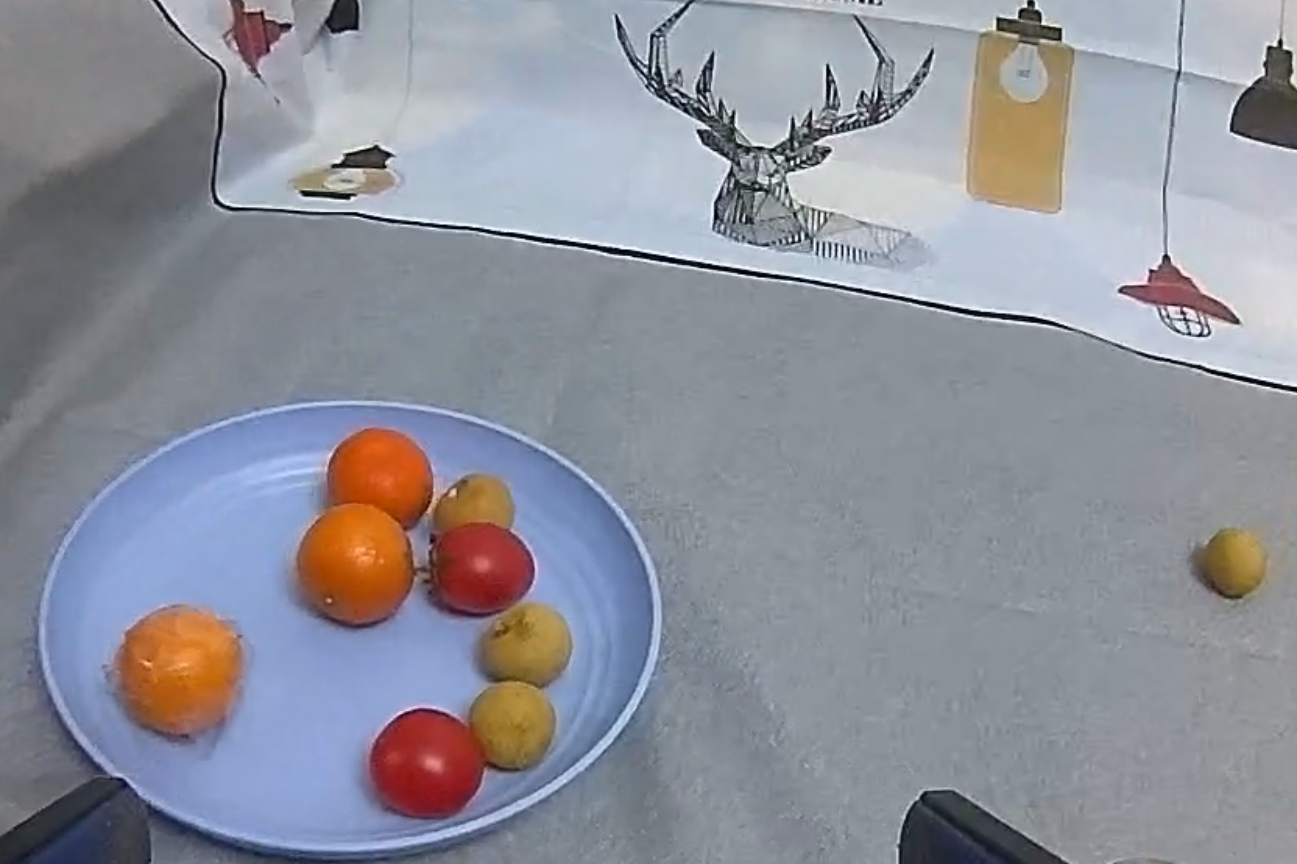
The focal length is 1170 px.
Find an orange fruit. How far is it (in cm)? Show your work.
Pixel: (351, 557)
Opposite edges: (356, 502), (356, 624)
Apparent size = 624 - 502 = 122 px
Physical size: about 3.9 cm
Distance from the camera = focal length * physical size / apparent size = 1170 * 3.9 / 122 = 37.4 cm
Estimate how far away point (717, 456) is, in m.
0.463
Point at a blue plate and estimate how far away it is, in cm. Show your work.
Pixel: (204, 523)
Opposite edges: (39, 630), (660, 630)
Apparent size = 660 - 39 = 621 px
Physical size: about 19.6 cm
Distance from the camera = focal length * physical size / apparent size = 1170 * 19.6 / 621 = 36.9 cm
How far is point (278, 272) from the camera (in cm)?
56.1
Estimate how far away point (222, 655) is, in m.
0.336
